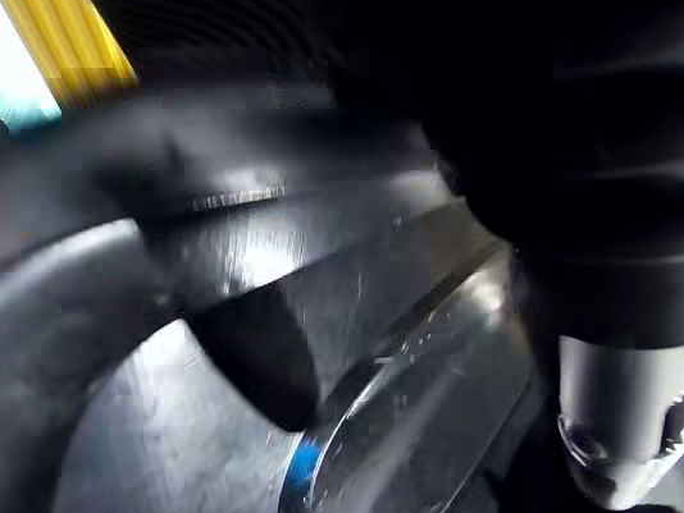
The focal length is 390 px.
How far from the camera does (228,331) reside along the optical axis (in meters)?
0.091

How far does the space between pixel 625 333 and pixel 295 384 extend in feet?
0.249

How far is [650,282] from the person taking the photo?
64 mm

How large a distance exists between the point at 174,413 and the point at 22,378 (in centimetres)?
5.2

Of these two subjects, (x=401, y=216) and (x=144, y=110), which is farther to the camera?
(x=401, y=216)

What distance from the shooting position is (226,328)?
0.090 metres

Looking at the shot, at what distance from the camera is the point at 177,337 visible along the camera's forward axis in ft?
0.274

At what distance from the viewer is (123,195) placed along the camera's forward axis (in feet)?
0.178

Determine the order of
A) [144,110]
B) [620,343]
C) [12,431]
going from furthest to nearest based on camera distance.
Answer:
[12,431], [620,343], [144,110]

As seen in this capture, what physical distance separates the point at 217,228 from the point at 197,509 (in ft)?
0.204

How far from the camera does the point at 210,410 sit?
8.8 centimetres

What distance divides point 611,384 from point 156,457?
0.103 meters

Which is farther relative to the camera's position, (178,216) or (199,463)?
(199,463)

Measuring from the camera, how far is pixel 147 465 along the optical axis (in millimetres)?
89

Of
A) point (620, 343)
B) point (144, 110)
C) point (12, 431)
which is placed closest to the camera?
point (144, 110)

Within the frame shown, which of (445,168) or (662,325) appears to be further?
(445,168)

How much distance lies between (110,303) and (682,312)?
0.089m

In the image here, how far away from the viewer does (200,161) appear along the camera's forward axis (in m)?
0.067

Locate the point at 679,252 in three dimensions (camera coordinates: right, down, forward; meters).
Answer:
(0.053, -0.001, 0.058)

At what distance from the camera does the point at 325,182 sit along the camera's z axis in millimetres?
82

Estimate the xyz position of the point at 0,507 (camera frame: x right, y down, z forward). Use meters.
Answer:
(-0.089, 0.065, 0.102)

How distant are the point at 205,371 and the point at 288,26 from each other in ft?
0.247

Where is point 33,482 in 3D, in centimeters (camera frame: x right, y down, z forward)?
(-8.6, 6.4, 11.0)
